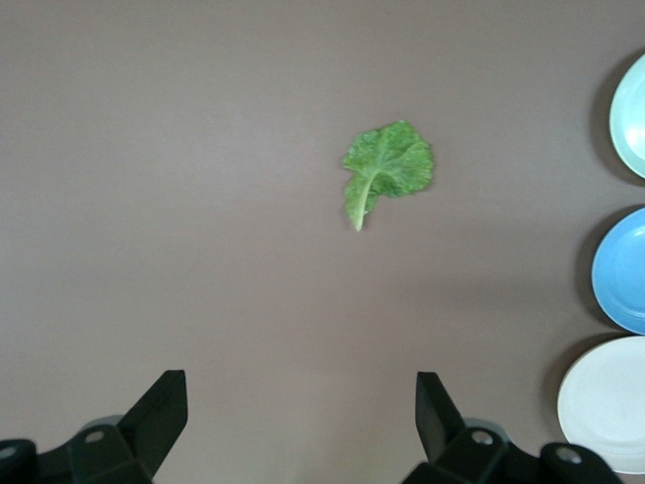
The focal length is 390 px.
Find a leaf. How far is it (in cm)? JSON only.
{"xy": [388, 158], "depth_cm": 58.3}
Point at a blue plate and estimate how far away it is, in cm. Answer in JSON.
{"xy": [619, 261], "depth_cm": 57.3}
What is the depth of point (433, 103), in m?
0.577
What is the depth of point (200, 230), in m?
0.644
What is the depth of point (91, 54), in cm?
61.8
